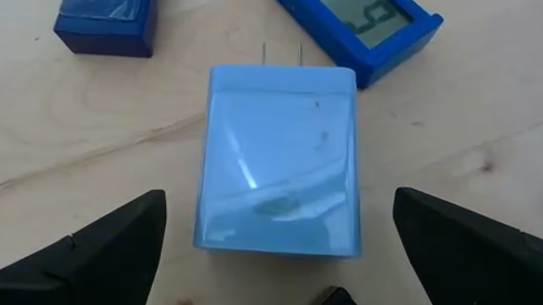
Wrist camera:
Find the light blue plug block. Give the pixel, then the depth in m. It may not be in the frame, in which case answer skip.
(278, 161), 0.11 m
